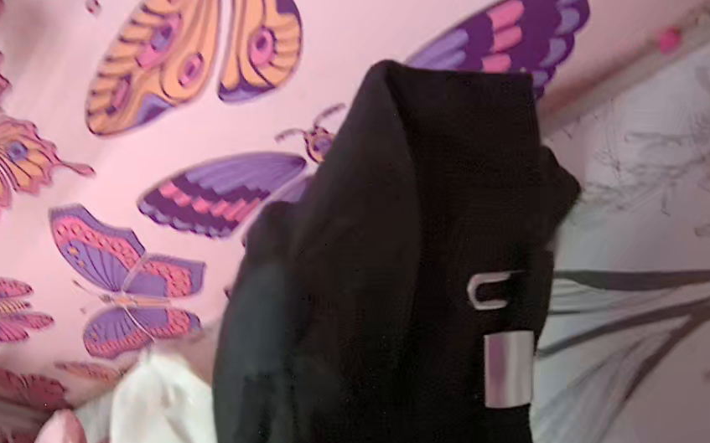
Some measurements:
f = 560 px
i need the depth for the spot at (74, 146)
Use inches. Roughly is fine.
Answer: 17 inches
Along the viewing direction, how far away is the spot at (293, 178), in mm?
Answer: 472 millimeters
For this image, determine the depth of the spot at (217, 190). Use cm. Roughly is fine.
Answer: 48 centimeters
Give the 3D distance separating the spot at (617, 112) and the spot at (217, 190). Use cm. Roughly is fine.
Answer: 30 centimeters
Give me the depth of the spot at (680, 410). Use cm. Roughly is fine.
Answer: 29 centimeters
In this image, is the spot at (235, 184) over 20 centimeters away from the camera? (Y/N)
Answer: Y
